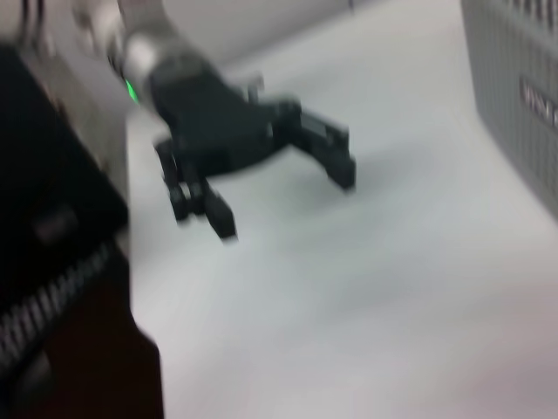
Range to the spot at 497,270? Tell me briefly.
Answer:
It's about 39.0cm away.
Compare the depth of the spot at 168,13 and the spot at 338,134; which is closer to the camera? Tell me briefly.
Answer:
The closer one is the spot at 338,134.
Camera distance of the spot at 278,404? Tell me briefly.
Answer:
About 37.4cm from the camera.
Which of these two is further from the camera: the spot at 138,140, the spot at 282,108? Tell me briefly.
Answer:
It's the spot at 138,140.
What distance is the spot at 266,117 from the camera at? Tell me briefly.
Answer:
The depth is 35.2cm.
